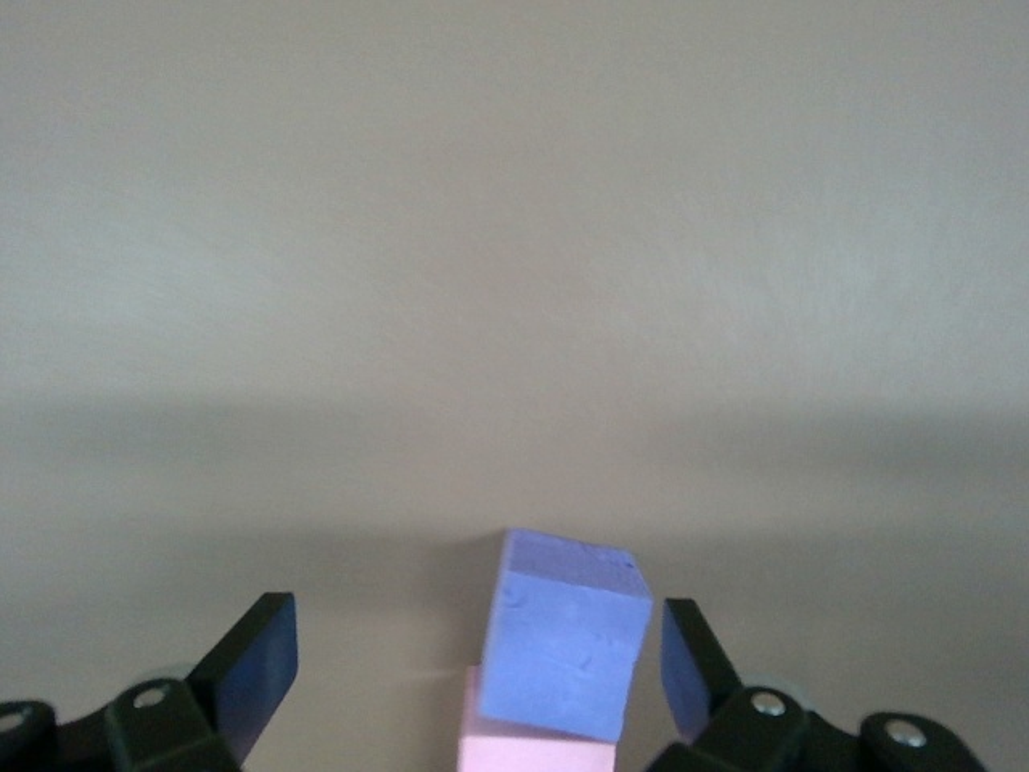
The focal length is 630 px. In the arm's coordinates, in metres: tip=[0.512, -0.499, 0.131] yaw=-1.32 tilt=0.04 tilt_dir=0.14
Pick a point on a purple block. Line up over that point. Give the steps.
Purple block: pixel (561, 636)
Spot straight below the gripper: (497, 511)
Error right in the image ≈ 0.026 m
Error up in the image ≈ -0.034 m
Image right, in the arm's axes = (cos(yaw), sin(yaw)) = (cos(-1.32), sin(-1.32)) = (0.248, -0.969)
Image up, in the arm's axes = (-sin(yaw), cos(yaw)) = (0.969, 0.248)
Move = error right × image right + error up × image up = 0.026 × (0.248, -0.969) + (-0.034) × (0.969, 0.248) = (-0.026, -0.034) m
Target = tip + move = (0.512, -0.499) + (-0.026, -0.034) = (0.486, -0.533) m
Distance to move = √((-0.026)² + (-0.034)²) = 0.043 m
Lined up before moving (within 0.02 m)? 0.043 ≥ 0.02, so no
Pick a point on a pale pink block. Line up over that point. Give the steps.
Pale pink block: pixel (539, 750)
Spot straight below the gripper: (497, 511)
Error right in the image ≈ 0.017 m
Error up in the image ≈ -0.083 m
Image right, in the arm's axes = (cos(yaw), sin(yaw)) = (cos(-1.32), sin(-1.32)) = (0.248, -0.969)
Image up, in the arm's axes = (-sin(yaw), cos(yaw)) = (0.969, 0.248)
Move = error right × image right + error up × image up = 0.017 × (0.248, -0.969) + (-0.083) × (0.969, 0.248) = (-0.076, -0.037) m
Target = tip + move = (0.512, -0.499) + (-0.076, -0.037) = (0.436, -0.536) m
Distance to move = √((-0.076)² + (-0.037)²) = 0.085 m
Lined up before moving (within 0.02 m)? 0.085 ≥ 0.02, so no
